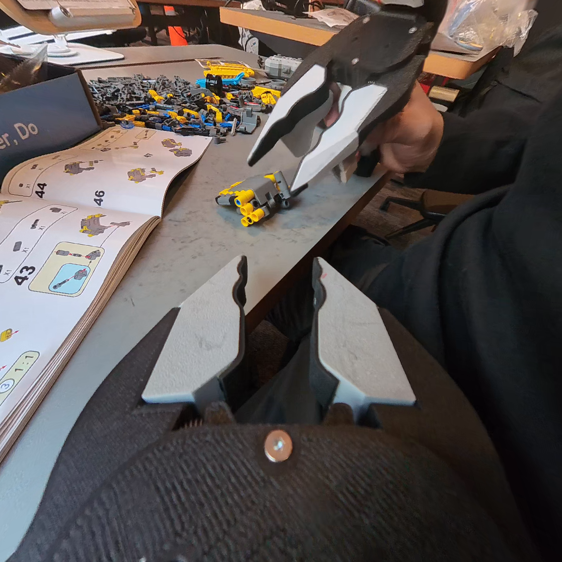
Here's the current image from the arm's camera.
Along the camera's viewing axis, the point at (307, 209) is 232 mm out.
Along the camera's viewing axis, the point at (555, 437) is 97 mm out.
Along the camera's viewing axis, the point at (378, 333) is 82 mm out.
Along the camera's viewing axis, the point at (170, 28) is 2539 mm out.
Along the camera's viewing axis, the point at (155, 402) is 62 mm out.
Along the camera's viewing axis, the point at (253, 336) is 844 mm out.
